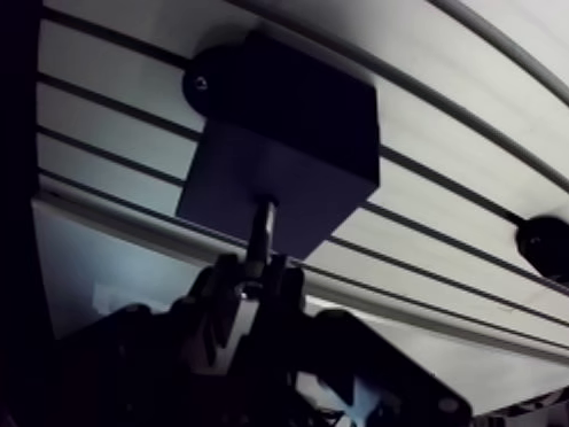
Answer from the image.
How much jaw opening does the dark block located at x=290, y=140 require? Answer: It's about 7.6 cm across.
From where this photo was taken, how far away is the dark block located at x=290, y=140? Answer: Estimated at 17.5 cm.
